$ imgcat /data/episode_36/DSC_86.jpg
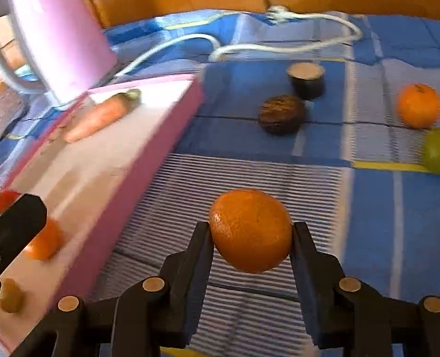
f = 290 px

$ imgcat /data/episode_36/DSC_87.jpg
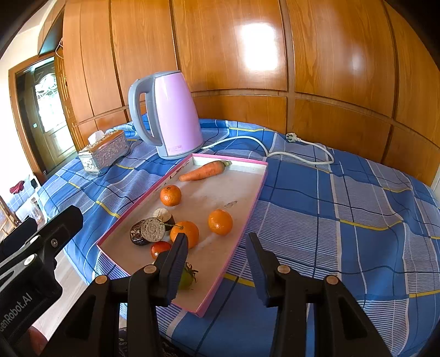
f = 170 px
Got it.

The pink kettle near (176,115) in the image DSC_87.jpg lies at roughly 15 inches from the camera.
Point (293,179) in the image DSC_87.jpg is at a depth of 13 inches.
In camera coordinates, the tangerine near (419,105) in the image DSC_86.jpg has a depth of 7 inches.
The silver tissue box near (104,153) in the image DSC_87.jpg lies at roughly 18 inches from the camera.
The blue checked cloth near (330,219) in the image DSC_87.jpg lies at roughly 10 inches from the camera.
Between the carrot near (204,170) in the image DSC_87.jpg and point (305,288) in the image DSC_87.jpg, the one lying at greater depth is the carrot near (204,170) in the image DSC_87.jpg.
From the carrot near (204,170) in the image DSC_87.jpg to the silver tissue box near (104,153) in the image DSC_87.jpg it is 15 inches.
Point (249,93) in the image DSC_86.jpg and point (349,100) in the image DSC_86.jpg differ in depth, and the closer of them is point (349,100) in the image DSC_86.jpg.
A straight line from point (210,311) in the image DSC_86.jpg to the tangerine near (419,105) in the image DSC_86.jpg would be 8 inches long.
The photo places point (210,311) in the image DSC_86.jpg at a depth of 6 inches.
